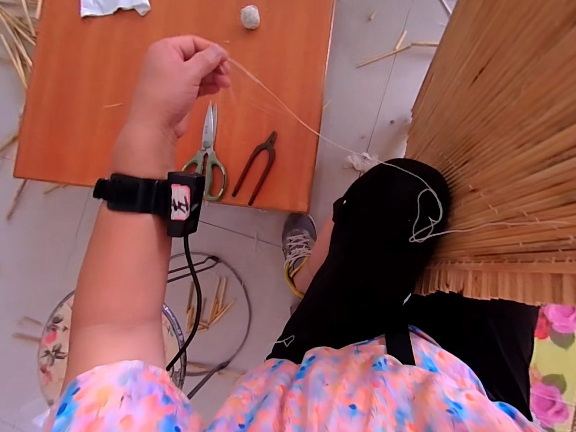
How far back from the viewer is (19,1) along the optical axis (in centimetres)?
95.5

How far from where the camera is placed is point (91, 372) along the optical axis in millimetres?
207

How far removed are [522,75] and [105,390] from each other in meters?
0.44

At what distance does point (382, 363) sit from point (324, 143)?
753 millimetres

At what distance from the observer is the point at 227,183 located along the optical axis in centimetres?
55.4

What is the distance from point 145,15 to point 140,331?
68.0 centimetres

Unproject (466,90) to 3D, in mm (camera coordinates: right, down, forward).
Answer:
(241, -169, 360)

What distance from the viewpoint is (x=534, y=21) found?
0.777 ft

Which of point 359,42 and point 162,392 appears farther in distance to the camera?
point 359,42

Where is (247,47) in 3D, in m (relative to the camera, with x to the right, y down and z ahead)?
(-0.086, -0.356, 0.563)

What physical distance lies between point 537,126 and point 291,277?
545 millimetres

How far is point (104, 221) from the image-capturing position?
0.863 feet

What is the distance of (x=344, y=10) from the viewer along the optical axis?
30.91 inches

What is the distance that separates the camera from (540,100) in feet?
0.72

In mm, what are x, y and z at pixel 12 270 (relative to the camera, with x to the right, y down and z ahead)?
(-1079, 213, 1043)

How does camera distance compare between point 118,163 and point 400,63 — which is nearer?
point 118,163

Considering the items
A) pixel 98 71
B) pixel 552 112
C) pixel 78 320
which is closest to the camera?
pixel 552 112

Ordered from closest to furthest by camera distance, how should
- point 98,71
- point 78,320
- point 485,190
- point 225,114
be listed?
1. point 78,320
2. point 485,190
3. point 225,114
4. point 98,71

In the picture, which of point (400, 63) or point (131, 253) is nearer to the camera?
point (131, 253)

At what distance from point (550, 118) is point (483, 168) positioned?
0.09 metres

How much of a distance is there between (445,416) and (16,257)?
4.594ft

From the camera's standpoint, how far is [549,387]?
0.65 m

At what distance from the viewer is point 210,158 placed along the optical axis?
1.810 feet
